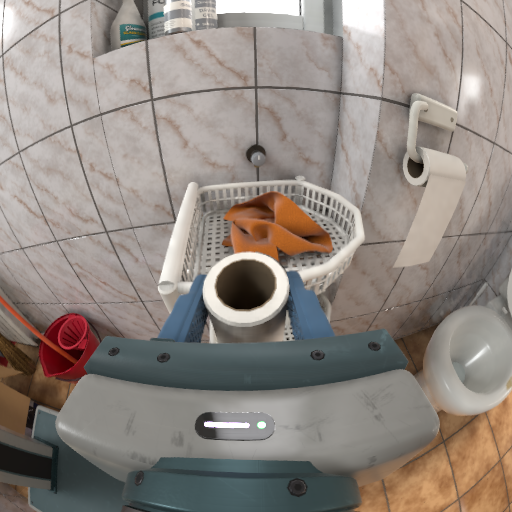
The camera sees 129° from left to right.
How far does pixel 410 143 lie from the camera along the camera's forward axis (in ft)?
0.846

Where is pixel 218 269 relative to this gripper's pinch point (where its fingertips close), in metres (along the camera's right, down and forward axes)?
(-0.018, -0.012, -0.019)

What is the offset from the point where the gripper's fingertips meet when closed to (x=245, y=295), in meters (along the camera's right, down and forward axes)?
(-0.002, 0.010, 0.011)

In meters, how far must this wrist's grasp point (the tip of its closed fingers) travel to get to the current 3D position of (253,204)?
0.287

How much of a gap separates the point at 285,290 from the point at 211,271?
4.8cm

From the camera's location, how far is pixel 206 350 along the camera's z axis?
0.230ft

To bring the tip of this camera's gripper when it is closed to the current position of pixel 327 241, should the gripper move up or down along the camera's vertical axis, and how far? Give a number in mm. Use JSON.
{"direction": "up", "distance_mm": 46}

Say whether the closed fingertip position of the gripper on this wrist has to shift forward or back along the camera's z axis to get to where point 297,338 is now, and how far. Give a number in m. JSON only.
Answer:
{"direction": "back", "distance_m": 0.056}

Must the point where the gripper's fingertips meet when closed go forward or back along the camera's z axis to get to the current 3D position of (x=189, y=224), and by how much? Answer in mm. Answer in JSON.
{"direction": "forward", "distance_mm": 180}

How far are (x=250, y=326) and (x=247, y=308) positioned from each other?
0.238ft

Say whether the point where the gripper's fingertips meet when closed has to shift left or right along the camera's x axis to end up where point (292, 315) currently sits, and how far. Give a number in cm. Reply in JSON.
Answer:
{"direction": "right", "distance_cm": 2.6}

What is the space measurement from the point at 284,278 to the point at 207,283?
0.153ft

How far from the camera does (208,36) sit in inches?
10.87

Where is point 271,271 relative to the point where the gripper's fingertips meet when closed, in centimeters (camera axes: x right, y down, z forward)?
(1.6, -1.1, -2.2)

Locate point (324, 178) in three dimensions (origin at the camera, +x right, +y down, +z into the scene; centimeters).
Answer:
(16.6, -18.7, 51.0)

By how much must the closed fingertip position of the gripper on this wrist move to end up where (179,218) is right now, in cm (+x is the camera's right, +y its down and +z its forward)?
(-11.1, -7.8, 16.9)

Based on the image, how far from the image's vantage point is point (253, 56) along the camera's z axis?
0.315m

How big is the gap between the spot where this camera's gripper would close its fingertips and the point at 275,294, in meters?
0.040

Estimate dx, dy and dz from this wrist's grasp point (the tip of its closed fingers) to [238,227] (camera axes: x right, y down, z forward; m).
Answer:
(-0.023, -0.069, 0.216)

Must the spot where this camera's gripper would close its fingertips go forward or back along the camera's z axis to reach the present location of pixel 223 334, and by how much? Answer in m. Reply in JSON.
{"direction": "back", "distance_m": 0.036}
